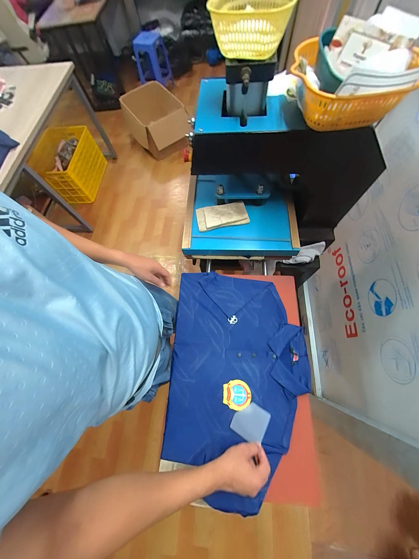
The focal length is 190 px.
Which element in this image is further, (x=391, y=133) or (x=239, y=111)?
(x=391, y=133)

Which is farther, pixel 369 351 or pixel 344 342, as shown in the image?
pixel 344 342

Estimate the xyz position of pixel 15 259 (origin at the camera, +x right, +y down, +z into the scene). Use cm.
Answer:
(-19.6, -2.1, 19.5)

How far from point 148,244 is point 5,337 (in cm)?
164.7

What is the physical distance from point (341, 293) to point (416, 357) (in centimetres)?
47.5

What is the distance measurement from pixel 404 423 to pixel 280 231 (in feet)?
2.302

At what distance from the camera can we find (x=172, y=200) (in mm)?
1804

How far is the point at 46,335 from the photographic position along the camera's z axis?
208 millimetres

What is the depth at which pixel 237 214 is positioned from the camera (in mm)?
704

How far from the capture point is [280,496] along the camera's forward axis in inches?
18.66

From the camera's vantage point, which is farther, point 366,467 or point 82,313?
point 366,467

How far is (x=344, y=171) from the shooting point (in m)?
0.560

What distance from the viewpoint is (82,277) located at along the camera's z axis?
0.269 m

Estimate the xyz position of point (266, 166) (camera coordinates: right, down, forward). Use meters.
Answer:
(0.174, -0.344, 0.588)

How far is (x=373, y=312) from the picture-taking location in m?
0.716

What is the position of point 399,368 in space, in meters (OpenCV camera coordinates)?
(0.588, 0.274, 0.597)

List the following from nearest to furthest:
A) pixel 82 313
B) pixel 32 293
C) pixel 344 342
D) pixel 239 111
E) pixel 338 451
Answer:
1. pixel 32 293
2. pixel 82 313
3. pixel 239 111
4. pixel 344 342
5. pixel 338 451

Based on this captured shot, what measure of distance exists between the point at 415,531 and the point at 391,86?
194.6 cm

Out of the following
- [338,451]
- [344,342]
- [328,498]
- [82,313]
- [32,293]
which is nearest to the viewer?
[32,293]

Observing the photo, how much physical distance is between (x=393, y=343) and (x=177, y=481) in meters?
0.723

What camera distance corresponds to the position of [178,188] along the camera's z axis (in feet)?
6.357

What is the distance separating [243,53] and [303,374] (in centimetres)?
79.9

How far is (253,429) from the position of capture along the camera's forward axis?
0.503 meters
